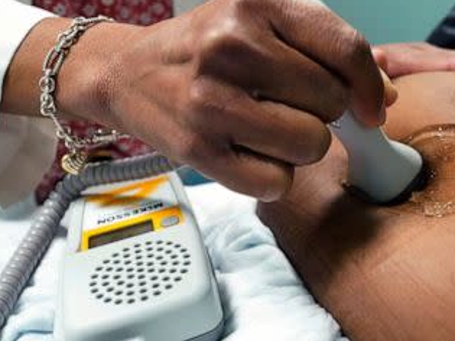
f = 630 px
I want to know how far the coiled cable @ [22, 272] is from the camera. Round it.

13 in

I want to know how far the silver chain bracelet @ [49, 104] is from the camera. Round it.

12 in

I want to know how far the spot at pixel [197, 97] is from the camera. Round it.

10 in

I want to know how far the spot at pixel [32, 70] is from the camera. Round it.

13 in

